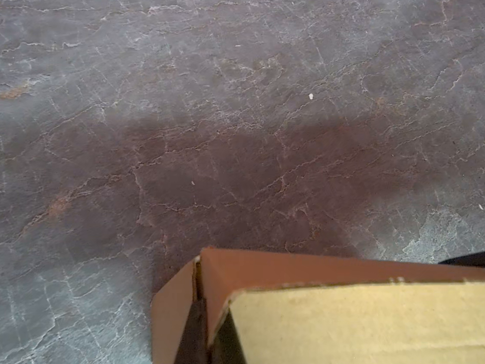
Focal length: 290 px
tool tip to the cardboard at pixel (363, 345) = 60 mm
